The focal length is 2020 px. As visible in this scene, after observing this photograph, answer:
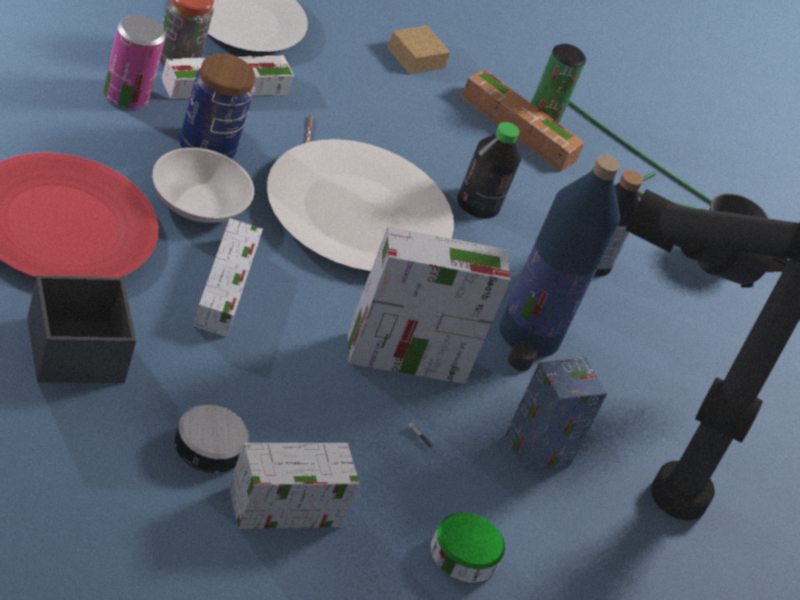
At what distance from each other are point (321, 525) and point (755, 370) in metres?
0.552

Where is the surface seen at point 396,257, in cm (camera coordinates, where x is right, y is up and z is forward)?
(-0.4, 5.2, 247.7)

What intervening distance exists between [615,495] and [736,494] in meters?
0.176

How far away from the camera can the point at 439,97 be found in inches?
120.67

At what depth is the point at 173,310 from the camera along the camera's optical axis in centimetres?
258.1

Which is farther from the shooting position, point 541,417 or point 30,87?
point 30,87

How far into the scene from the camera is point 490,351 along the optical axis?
269.3 centimetres

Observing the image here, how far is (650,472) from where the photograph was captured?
2.613 m

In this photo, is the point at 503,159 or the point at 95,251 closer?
the point at 95,251

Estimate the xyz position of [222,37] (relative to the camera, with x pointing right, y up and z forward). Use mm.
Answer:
(-263, 389, 2998)

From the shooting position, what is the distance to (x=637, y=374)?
274.2cm

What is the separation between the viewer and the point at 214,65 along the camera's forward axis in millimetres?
2736

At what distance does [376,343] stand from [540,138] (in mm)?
579

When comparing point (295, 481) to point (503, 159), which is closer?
point (295, 481)

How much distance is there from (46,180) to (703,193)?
3.321 ft

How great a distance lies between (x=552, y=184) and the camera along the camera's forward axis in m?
2.989

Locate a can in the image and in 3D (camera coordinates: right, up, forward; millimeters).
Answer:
[467, 547], at (80, -292, 2386)

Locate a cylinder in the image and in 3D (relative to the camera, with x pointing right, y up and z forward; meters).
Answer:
[522, 356], at (0.162, -0.075, 2.668)

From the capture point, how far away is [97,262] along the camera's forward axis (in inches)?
102.10
